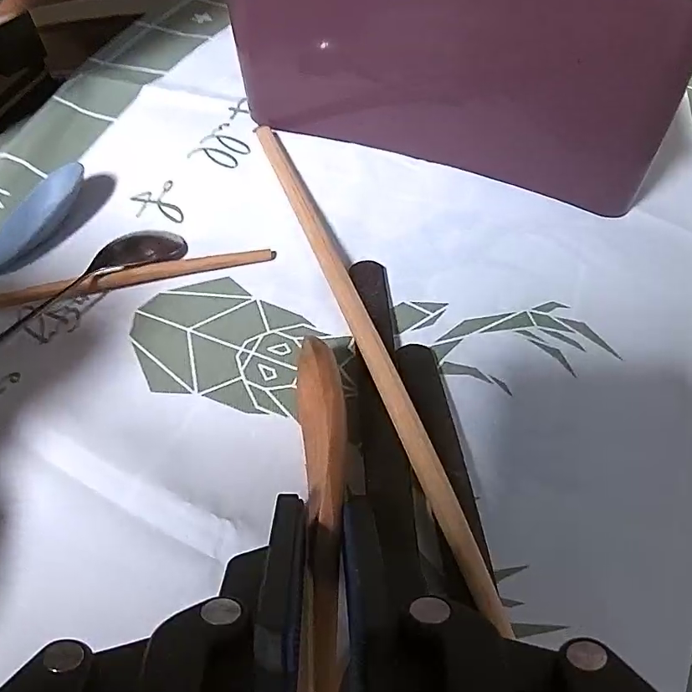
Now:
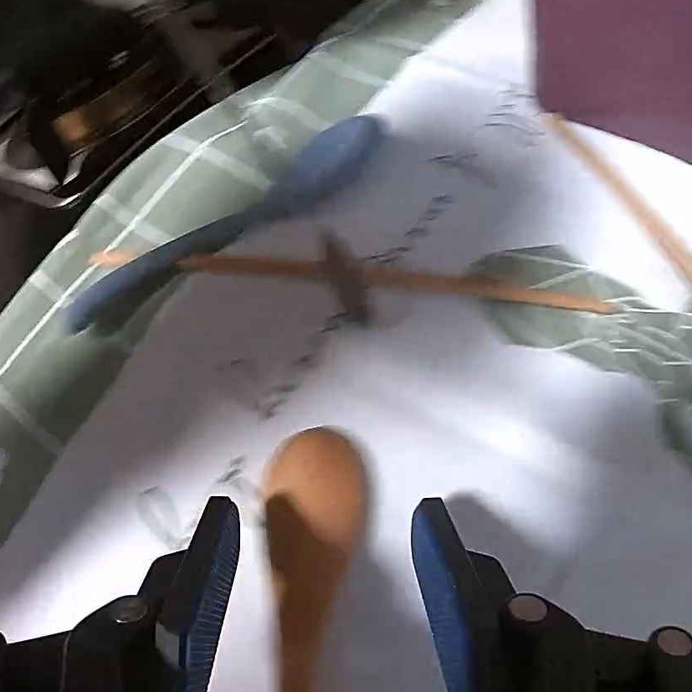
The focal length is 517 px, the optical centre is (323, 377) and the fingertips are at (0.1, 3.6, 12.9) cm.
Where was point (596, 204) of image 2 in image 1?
[279, 224]
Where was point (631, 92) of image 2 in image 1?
[346, 90]
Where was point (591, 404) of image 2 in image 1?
[224, 452]
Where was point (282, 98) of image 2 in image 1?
[15, 149]
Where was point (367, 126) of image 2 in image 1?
[76, 173]
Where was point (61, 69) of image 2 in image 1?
out of view
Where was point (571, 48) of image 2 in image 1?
[275, 54]
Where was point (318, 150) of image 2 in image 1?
[32, 203]
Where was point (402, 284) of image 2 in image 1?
[73, 336]
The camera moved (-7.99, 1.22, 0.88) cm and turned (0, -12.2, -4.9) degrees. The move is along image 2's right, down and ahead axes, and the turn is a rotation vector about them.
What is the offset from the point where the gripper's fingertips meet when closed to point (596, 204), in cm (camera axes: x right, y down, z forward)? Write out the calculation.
Match in image 1: (279, 224)
Lens distortion: too large to triangulate
Estimated depth ~ 17.9 cm
Right of the camera ~ 11.0 cm
Down from the camera ~ -7.0 cm
Offset = (right, down, depth) - fingertips = (11.0, -7.0, 17.9) - (0.1, 3.6, 12.9) = (10.9, -10.6, 5.0) cm
Between the fingers? no
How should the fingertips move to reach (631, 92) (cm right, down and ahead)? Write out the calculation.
Match in image 1: (346, 90)
Lens distortion: too large to triangulate
Estimated depth ~ 17.2 cm
Right of the camera ~ 13.6 cm
Down from the camera ~ -12.6 cm
Offset = (right, down, depth) - fingertips = (13.6, -12.6, 17.2) - (0.1, 3.6, 12.9) = (13.5, -16.2, 4.3) cm
Between the fingers? no
